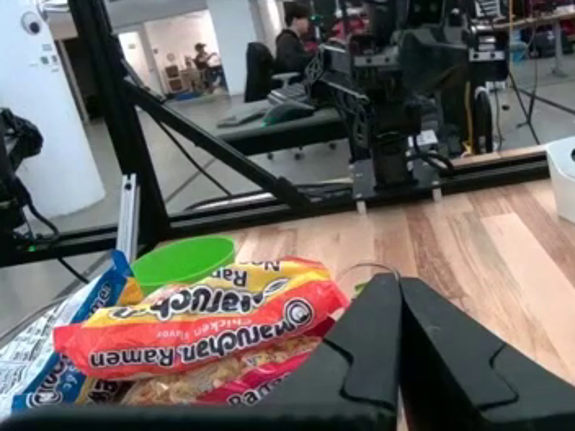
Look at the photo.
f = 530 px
<question>At what distance from the camera does the spot at (51,98) appear? Tell me briefly.</question>
<answer>From the lens, the spot at (51,98) is about 3865 millimeters away.</answer>
<question>Can you tell how far the spot at (265,23) is from the camera? Tell me briefly.</question>
<answer>From the viewpoint of this photo, the spot at (265,23) is 5086 millimeters away.</answer>
<question>Is it the case that the spot at (23,49) lies farther from the camera than the spot at (113,110)? (yes/no)</question>
<answer>Yes</answer>
<question>The spot at (379,402) is how far from the camera? Tell me briefly.</question>
<answer>From where the picture was taken, the spot at (379,402) is about 58 millimeters away.</answer>
<question>Range to the spot at (471,191)? Tell me briefly.</question>
<answer>In this image, the depth of the spot at (471,191) is roughly 727 millimeters.</answer>
<question>Find the depth of the spot at (152,97). Tell me briefly.</question>
<answer>The range from the camera to the spot at (152,97) is 772 millimeters.</answer>
